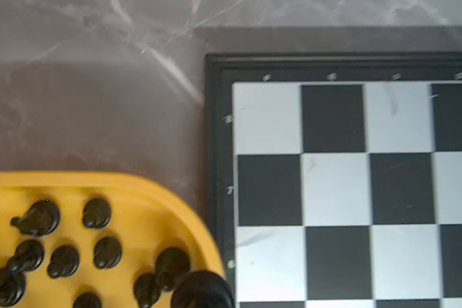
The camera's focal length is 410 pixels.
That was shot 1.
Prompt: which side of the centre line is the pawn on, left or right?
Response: Left

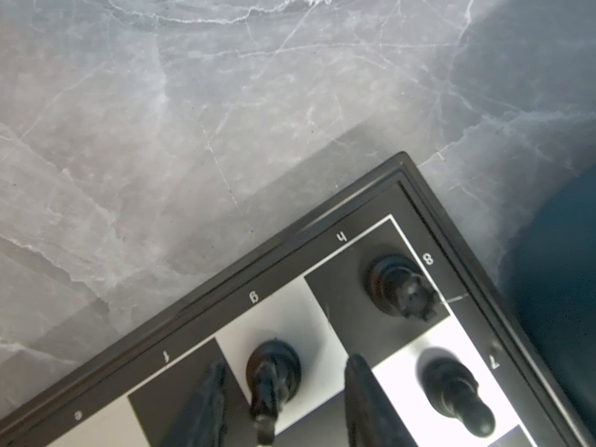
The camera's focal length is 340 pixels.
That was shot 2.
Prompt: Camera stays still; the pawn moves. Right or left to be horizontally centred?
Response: Left

